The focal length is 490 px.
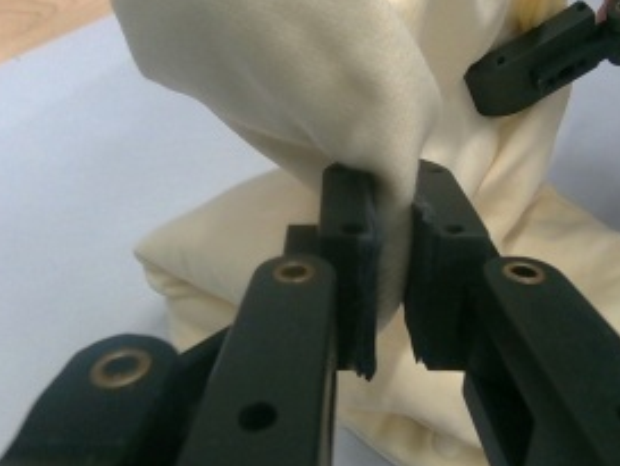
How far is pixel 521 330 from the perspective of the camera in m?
0.06

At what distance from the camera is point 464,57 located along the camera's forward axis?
0.14m

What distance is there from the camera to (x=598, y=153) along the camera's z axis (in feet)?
0.88

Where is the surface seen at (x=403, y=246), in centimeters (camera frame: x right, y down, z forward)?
(2.0, 0.3, 10.2)

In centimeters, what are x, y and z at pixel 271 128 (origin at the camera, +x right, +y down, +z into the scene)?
(-0.8, -2.2, 10.7)

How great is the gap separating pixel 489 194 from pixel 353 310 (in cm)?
10.4

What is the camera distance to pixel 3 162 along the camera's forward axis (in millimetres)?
218

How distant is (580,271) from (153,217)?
0.573ft

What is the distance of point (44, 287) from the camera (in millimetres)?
188

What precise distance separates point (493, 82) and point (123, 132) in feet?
0.54

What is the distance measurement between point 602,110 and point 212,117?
23.3 cm

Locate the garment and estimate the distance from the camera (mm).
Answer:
[321,78], 91 mm

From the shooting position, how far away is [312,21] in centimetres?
8.7

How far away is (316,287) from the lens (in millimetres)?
74

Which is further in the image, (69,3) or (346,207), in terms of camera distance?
(69,3)

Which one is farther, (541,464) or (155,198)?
(155,198)

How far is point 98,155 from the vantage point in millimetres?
226

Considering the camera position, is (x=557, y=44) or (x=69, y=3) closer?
(x=557, y=44)
